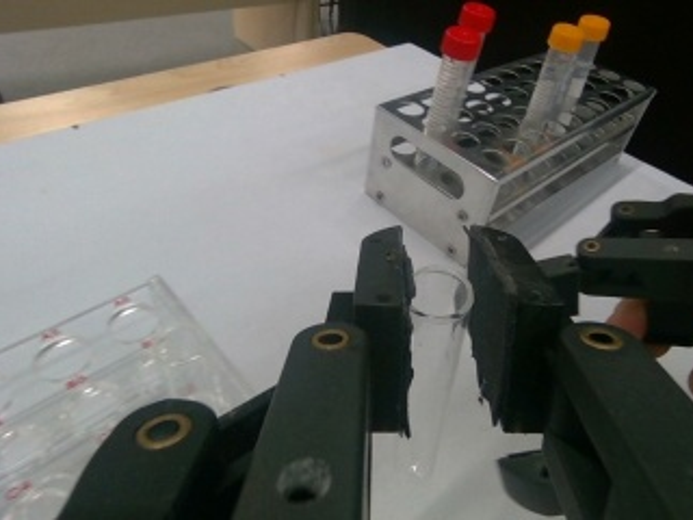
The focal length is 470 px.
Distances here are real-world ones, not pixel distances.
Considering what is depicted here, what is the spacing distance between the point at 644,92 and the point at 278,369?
0.374 metres

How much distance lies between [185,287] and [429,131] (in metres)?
0.176

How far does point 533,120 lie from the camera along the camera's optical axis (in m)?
0.315

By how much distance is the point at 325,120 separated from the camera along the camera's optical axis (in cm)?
43.2

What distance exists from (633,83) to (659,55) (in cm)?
55.7

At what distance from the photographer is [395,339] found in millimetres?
79

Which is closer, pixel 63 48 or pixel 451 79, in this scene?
pixel 451 79

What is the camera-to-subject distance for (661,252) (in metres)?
0.141

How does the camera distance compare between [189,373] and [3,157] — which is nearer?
[189,373]

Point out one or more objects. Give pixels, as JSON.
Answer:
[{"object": "clear uncapped test tube", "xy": [427, 358]}]

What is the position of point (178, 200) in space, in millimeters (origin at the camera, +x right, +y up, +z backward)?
(-116, 42, -337)

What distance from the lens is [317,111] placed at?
0.441m

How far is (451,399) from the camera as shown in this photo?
9.54 inches

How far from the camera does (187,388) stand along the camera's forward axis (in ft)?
0.535

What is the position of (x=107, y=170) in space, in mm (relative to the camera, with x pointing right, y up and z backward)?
(-172, 65, -352)

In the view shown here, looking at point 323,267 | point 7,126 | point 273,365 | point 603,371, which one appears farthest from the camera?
point 7,126

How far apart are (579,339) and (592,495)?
2.2 centimetres

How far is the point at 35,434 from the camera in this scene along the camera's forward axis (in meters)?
0.150
